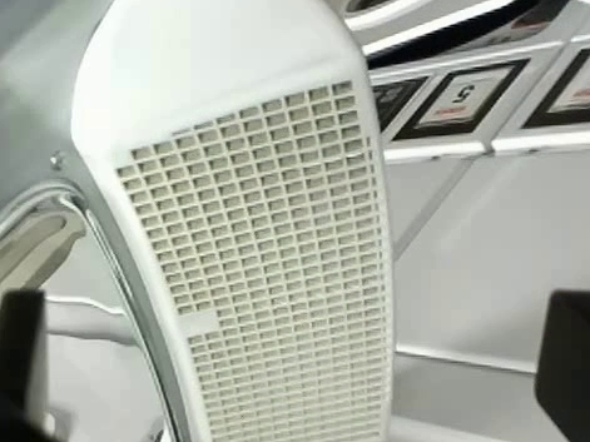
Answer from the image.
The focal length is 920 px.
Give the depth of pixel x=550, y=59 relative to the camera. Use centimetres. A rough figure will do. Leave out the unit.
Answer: 111
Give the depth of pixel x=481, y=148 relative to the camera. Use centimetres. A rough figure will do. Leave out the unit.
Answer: 102
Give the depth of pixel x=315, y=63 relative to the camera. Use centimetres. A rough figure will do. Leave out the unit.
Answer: 39
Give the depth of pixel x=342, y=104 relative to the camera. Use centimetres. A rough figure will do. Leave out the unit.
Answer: 41
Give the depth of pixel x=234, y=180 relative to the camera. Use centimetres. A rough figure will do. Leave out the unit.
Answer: 43
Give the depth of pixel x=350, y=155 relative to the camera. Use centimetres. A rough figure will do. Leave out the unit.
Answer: 44
